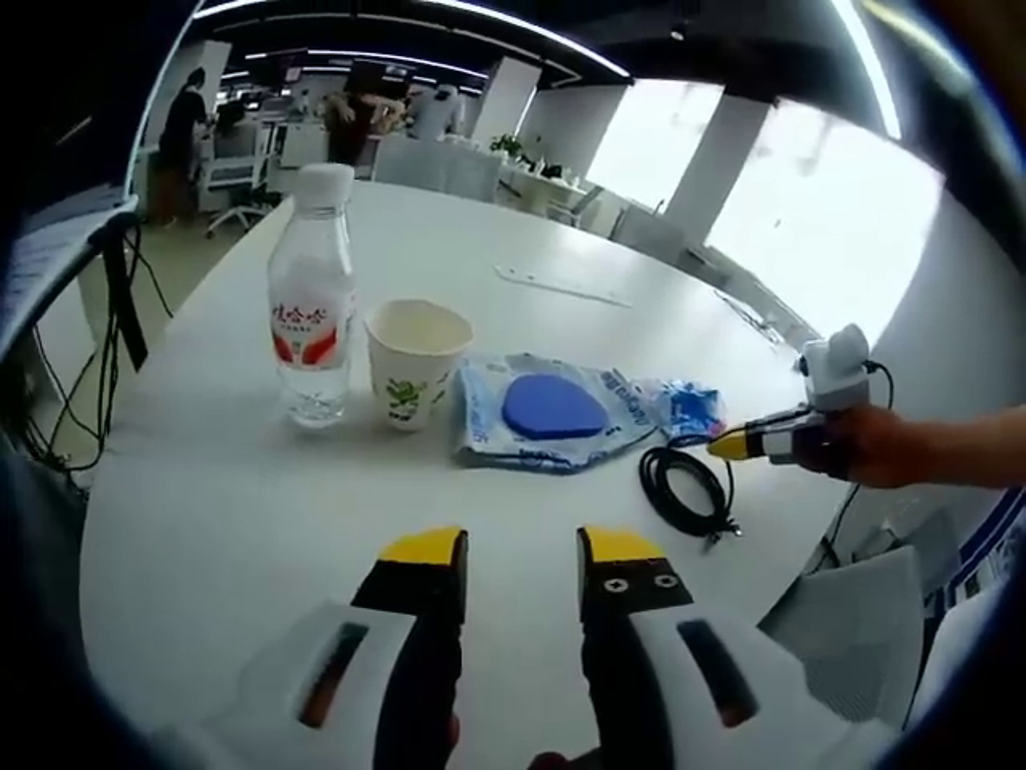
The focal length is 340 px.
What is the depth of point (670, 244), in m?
2.163
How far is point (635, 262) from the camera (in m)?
1.093
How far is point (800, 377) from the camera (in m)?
1.018
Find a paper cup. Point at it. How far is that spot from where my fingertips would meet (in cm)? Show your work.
Where the fingertips would meet: at (517, 514), depth ≈ 12.4 cm
Paper cup: at (419, 340), depth ≈ 24.8 cm
Forward = object depth − fingertip depth = 24.8 − 12.4 = 12.4 cm
Right of the fingertips ≈ -7.7 cm
Down from the fingertips ≈ -8.3 cm
Distance = √(forward² + right² + down²) = √(12.4² + (-7.7)² + (-8.3)²) = 16.8 cm
